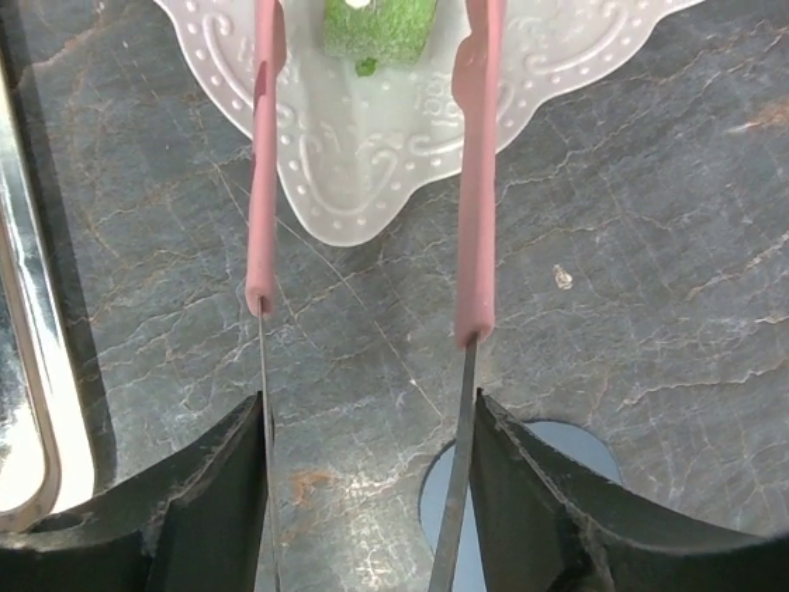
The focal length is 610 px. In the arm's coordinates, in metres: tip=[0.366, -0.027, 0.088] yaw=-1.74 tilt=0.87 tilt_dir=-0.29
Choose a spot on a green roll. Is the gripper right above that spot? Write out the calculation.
Green roll: pixel (377, 34)
Spot straight below the gripper: (341, 379)
Offset right in the picture ≈ 0.008 m
Offset up in the picture ≈ 0.110 m
Picture right, in the arm's axes = (cos(yaw), sin(yaw)) = (cos(-1.74), sin(-1.74)) = (-0.168, -0.986)
Picture up, in the arm's axes = (-sin(yaw), cos(yaw)) = (0.986, -0.168)
Move = offset right × picture right + offset up × picture up = 0.008 × (-0.168, -0.986) + 0.110 × (0.986, -0.168) = (0.107, -0.026) m
Target = tip + move = (0.366, -0.027) + (0.107, -0.026) = (0.473, -0.053) m
Length of the move = √(0.107² + (-0.026)²) = 0.110 m
Lined up (within 0.02 m)? 0.110 ≥ 0.02, so no
